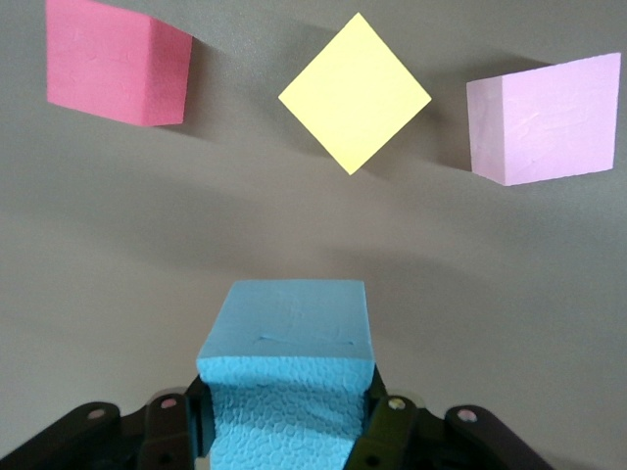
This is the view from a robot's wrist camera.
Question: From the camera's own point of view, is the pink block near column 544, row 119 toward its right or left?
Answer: Right

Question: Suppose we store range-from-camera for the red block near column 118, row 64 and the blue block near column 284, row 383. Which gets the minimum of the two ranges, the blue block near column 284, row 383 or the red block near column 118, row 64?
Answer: The blue block

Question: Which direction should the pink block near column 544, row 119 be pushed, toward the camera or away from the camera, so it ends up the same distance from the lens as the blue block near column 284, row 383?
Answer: Toward the camera

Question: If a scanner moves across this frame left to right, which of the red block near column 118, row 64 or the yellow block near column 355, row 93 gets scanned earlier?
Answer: The red block

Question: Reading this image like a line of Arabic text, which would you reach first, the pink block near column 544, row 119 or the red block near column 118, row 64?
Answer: The pink block

